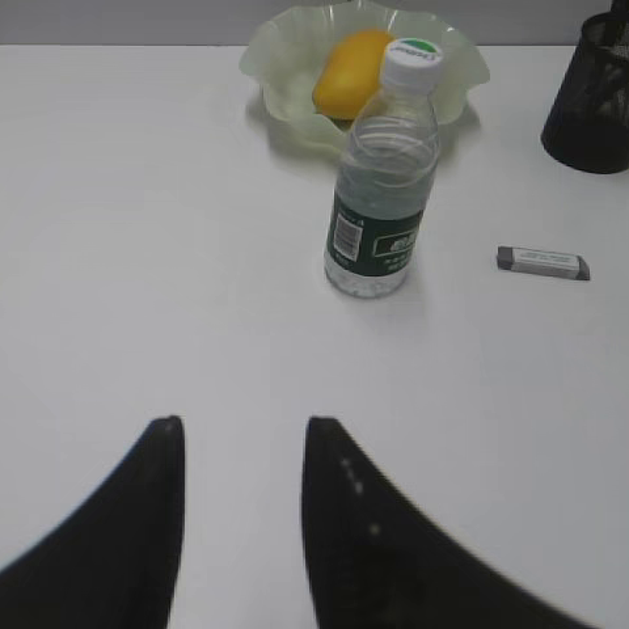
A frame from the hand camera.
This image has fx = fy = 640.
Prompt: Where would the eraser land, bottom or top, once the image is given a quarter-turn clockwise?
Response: bottom

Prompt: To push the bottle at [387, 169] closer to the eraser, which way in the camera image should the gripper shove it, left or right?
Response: right

